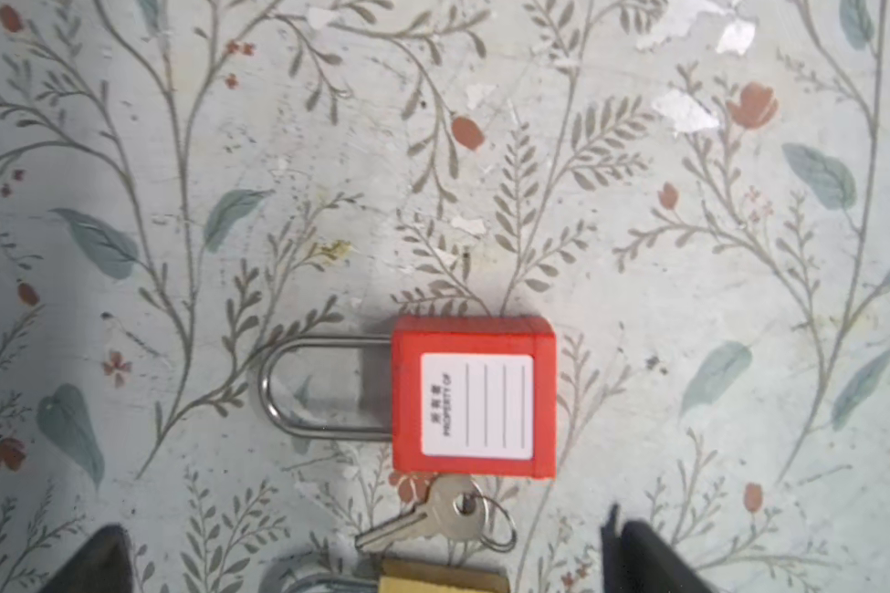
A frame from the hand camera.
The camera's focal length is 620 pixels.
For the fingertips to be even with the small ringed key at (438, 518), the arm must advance 6.9 centimetres.
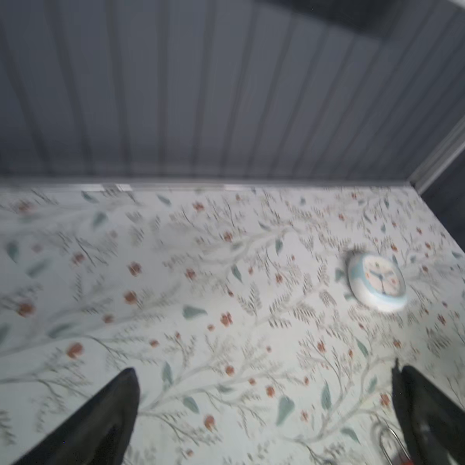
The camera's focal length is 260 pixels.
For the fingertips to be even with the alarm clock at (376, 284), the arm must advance 29.8 centimetres.
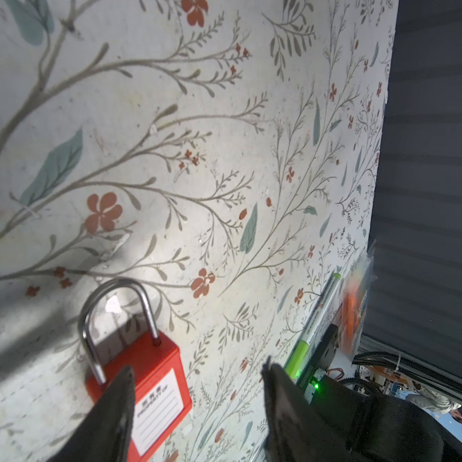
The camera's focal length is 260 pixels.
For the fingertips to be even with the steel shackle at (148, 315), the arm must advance 3.2 centimetres.
